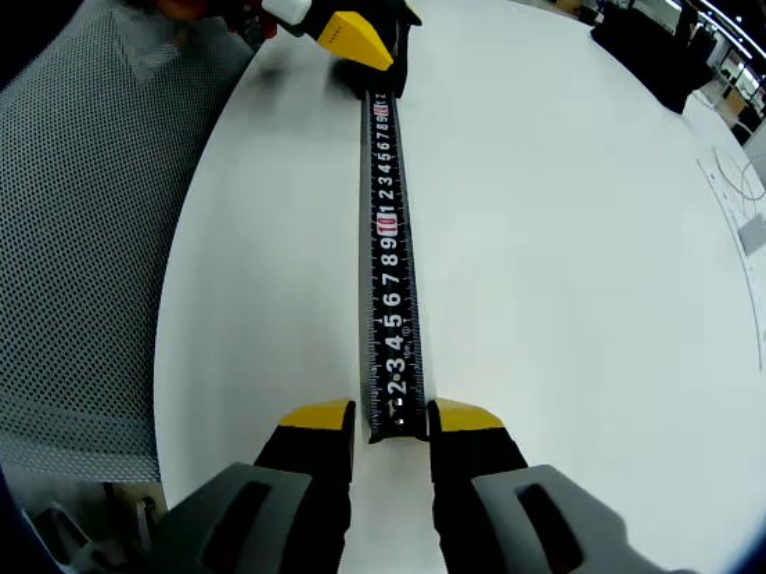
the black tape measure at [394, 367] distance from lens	122 mm
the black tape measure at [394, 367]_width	24 mm
